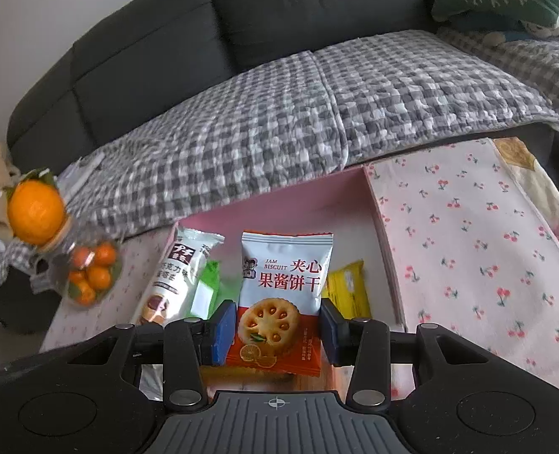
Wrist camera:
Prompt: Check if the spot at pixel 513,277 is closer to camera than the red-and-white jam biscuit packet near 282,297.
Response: no

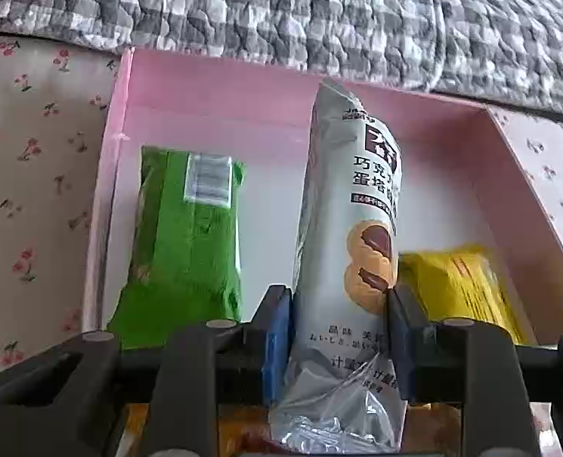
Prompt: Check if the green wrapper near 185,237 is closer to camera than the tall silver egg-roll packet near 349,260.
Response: no

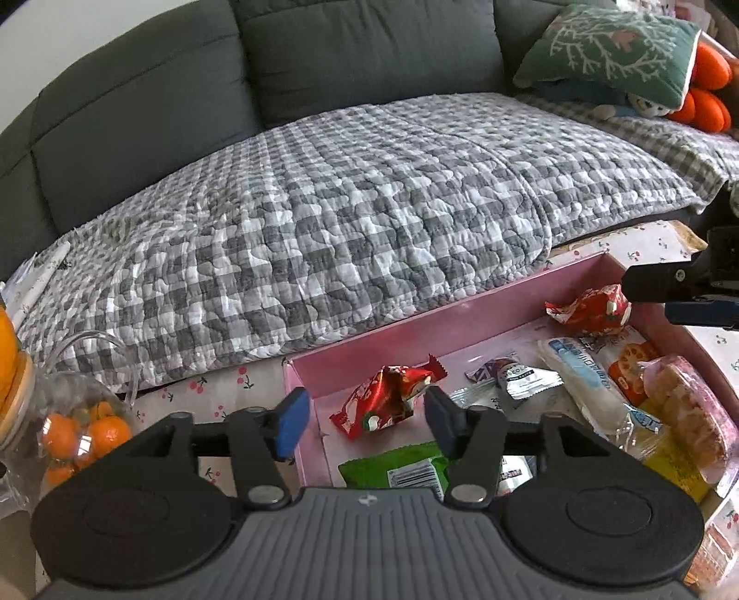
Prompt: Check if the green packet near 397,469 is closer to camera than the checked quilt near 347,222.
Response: yes

